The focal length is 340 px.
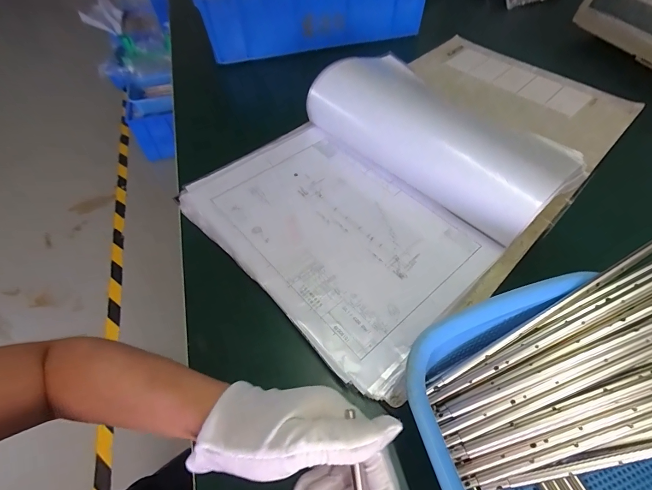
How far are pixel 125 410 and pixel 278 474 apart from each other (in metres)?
0.121

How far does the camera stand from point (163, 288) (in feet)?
4.386

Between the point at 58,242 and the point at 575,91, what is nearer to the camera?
the point at 575,91

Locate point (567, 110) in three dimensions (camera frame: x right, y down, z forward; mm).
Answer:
(364, -202, 493)

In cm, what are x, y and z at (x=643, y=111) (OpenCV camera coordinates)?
(46.9, -19.6, 47.8)

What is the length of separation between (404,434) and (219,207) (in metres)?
0.288

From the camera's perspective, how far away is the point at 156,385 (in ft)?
0.778

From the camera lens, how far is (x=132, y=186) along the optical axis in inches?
51.08

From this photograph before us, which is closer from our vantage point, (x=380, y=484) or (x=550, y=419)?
(x=380, y=484)

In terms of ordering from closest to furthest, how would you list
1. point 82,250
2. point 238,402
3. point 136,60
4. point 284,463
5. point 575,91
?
point 284,463
point 238,402
point 575,91
point 82,250
point 136,60

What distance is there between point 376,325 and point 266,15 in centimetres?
51.3

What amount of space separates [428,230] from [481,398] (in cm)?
17.8

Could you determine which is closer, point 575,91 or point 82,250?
point 575,91

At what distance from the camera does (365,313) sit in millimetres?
313

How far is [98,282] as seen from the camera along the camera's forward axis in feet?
3.735

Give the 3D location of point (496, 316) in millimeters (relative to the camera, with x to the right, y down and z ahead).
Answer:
(130, 54, 250)

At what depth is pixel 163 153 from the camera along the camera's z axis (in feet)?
4.189

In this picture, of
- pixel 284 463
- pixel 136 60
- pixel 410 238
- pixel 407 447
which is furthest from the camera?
pixel 136 60

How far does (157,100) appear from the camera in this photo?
1.153 m

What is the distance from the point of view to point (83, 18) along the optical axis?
4.431 ft

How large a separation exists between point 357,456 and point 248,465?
6.1 cm

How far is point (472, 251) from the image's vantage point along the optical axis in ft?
1.144

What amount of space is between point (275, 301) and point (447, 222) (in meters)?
0.209
